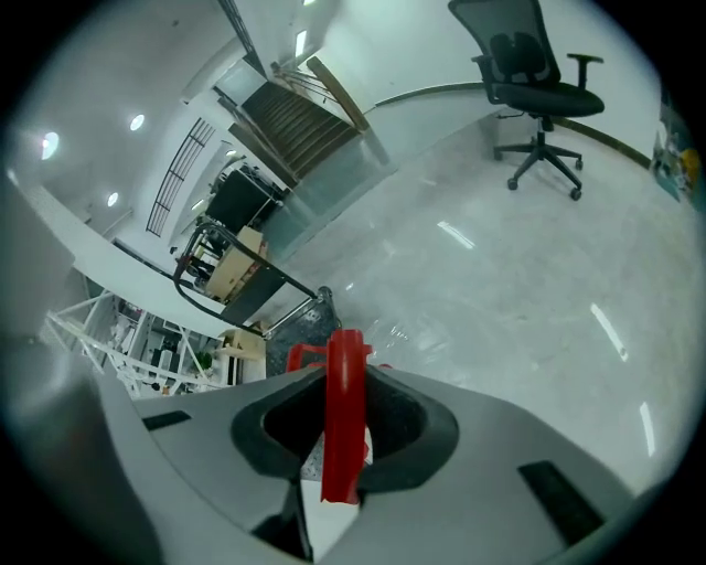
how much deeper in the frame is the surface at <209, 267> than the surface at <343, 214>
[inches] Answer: 88.7 inches
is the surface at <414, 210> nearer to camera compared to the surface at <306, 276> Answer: yes
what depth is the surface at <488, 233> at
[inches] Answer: 27.0 inches
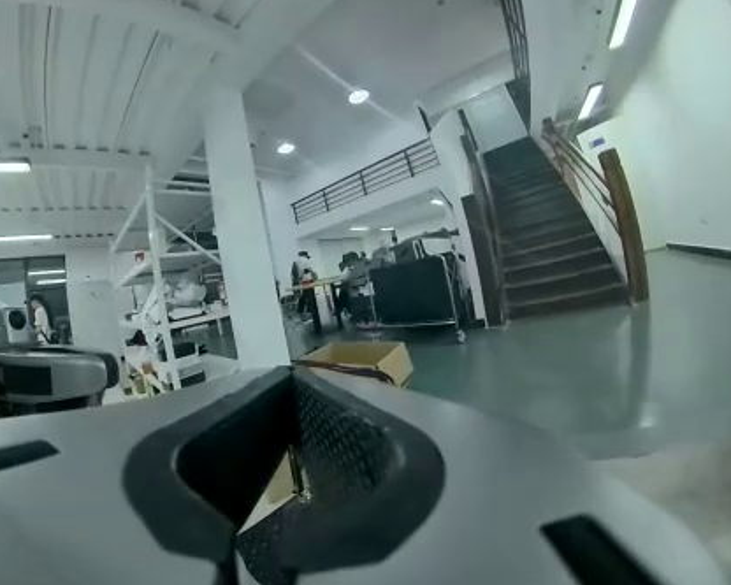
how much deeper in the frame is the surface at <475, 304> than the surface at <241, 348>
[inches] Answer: 46.4 inches
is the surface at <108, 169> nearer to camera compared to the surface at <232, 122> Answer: no
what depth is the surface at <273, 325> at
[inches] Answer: 64.9 inches
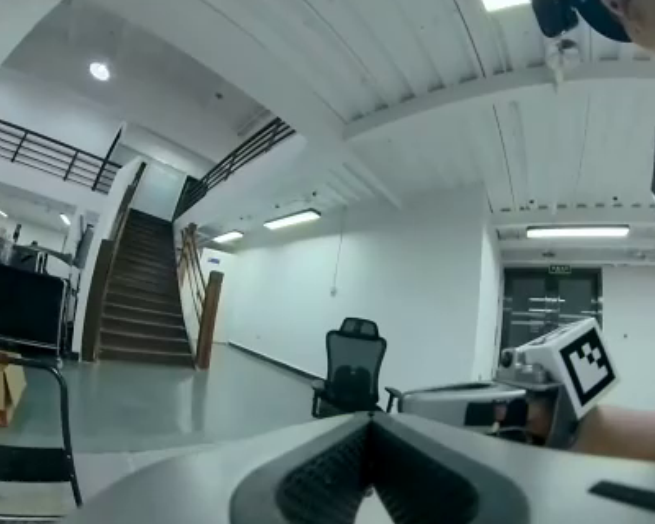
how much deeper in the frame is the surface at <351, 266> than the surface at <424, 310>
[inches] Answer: 35.2 inches
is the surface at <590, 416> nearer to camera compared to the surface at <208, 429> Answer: yes
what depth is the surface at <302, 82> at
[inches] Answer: 70.1 inches
